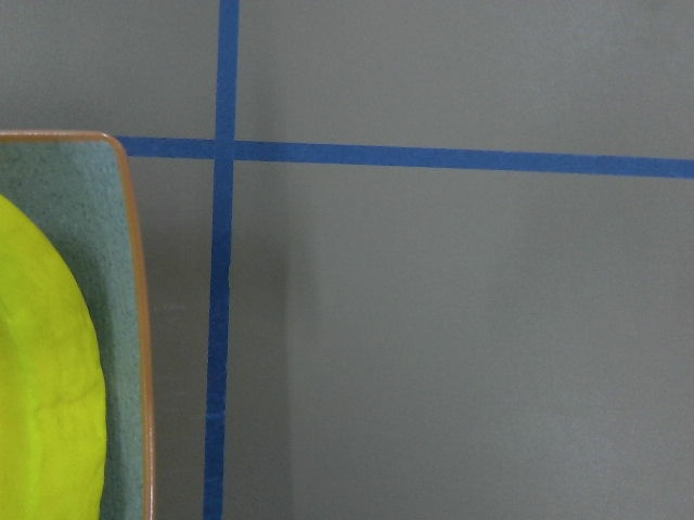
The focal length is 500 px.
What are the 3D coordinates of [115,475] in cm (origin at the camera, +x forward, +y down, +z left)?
(21.2, 9.0, 9.8)

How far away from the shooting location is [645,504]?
0.272 meters

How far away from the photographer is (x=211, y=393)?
262 mm

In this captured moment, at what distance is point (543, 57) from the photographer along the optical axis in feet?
0.868

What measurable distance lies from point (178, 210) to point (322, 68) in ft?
0.344

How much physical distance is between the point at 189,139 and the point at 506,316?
190mm

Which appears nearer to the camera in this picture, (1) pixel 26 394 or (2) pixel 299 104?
(1) pixel 26 394

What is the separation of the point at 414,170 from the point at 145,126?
14.1 centimetres

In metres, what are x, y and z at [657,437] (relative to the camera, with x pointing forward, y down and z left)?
(0.271, 0.095, -0.168)

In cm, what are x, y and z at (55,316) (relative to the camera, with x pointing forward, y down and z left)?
(19.5, 2.1, 11.3)

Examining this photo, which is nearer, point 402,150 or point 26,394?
point 26,394

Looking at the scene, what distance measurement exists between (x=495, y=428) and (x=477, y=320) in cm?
5.9

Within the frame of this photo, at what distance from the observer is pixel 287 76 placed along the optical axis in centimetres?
26.0

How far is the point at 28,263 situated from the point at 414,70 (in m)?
0.199

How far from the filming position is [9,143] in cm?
20.1

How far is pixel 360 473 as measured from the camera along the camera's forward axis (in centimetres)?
26.6

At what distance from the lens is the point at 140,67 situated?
25.8cm

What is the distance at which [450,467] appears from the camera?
0.268 meters

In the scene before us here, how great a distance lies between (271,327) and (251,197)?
69mm

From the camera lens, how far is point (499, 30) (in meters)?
0.263

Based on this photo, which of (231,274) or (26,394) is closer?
(26,394)
